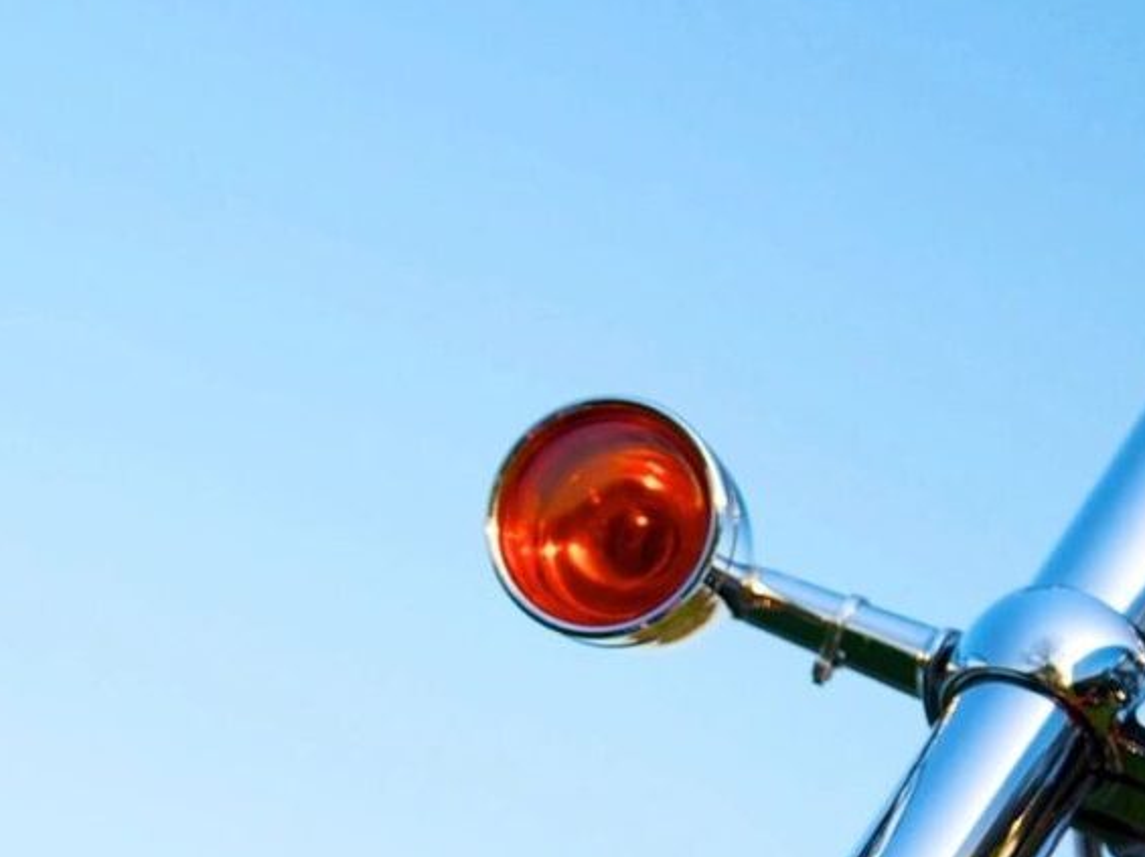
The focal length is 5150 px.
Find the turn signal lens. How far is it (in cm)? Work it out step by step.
Position in the image: (613, 521)
Opposite edges: (511, 452), (714, 596)
Apparent size = sqrt((714 - 511)^2 + (596 - 452)^2) = 249 px
True size ≈ 6.8 cm
Depth = focal length * true size / apparent size = 5150 * 6.8 / 249 = 140.6 cm
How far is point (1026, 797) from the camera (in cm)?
130.1
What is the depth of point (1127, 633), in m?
1.332
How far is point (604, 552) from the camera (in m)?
1.400
